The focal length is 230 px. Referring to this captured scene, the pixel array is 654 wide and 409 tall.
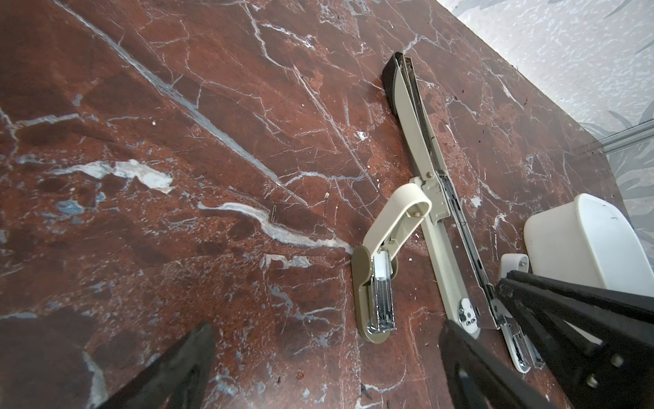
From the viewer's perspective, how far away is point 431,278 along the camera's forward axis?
0.220 meters

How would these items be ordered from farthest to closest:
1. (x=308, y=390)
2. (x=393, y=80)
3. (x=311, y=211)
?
(x=393, y=80) → (x=311, y=211) → (x=308, y=390)

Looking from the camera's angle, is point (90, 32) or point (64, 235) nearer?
point (64, 235)

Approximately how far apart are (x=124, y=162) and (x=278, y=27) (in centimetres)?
18.5

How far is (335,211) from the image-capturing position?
0.646 feet

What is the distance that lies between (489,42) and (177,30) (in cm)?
59.5

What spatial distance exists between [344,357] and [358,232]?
0.088m

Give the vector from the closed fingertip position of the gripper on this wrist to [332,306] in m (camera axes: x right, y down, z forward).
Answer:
(0.006, 0.021, 0.078)

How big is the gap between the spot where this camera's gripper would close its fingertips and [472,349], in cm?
5.3

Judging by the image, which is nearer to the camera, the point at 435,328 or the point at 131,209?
the point at 131,209

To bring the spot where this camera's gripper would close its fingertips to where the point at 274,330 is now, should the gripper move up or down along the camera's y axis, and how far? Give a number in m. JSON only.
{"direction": "down", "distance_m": 0.027}

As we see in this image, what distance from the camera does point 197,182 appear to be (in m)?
0.156

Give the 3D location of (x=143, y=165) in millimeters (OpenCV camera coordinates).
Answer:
(-116, -23, 145)

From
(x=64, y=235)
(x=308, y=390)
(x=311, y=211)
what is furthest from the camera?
(x=311, y=211)

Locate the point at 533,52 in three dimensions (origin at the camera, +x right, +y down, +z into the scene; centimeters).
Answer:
(46.0, -31.1, 50.7)

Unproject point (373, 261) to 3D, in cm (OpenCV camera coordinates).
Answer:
(3.6, 4.1, 17.2)

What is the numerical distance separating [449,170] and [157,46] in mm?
311

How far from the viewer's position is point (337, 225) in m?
0.193

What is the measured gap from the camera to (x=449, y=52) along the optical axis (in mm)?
384

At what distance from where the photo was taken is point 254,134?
0.608ft

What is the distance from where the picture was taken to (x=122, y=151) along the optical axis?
14.3 cm

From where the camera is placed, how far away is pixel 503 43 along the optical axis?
498mm

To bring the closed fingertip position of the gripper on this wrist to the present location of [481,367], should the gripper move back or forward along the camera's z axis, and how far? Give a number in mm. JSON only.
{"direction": "back", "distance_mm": 26}

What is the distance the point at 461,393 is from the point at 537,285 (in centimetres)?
14.2

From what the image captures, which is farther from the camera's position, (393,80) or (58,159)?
(393,80)

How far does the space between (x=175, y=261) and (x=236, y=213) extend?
4.5 centimetres

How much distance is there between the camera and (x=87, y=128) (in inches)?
5.46
